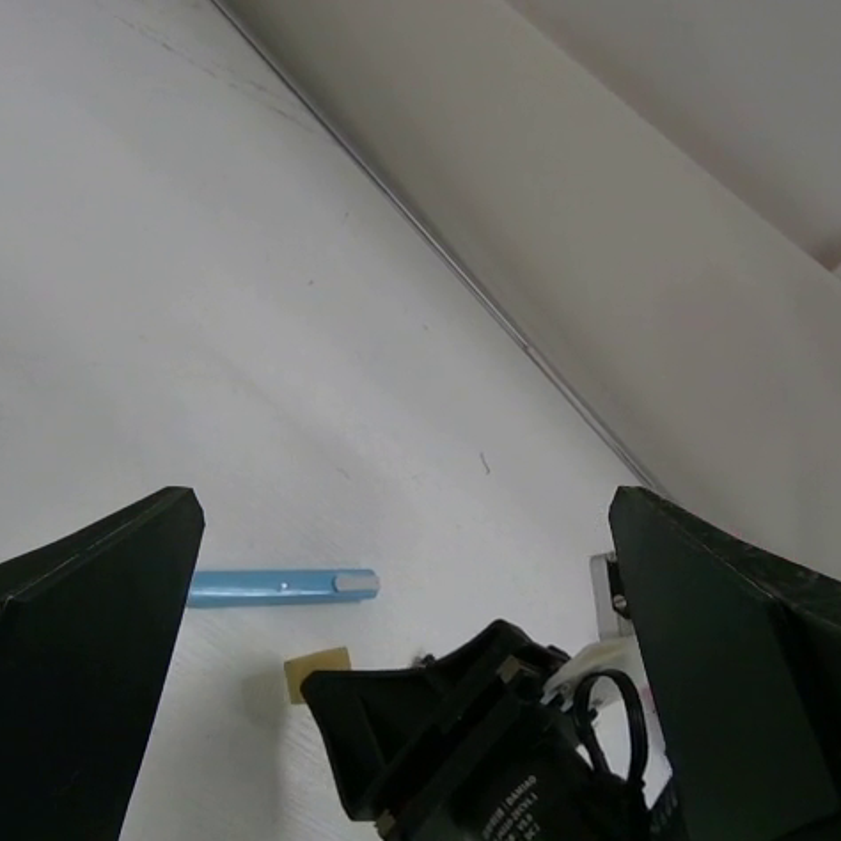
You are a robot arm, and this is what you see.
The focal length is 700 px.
Input: Figure out whether the light blue pen at (x=251, y=588) lies left or right of the hand.
Output: left
Input: How far does the hand need to go straight ahead to be even with the light blue pen at (x=251, y=588) in centimetres? A rough figure will do. Digits only.
Output: 9
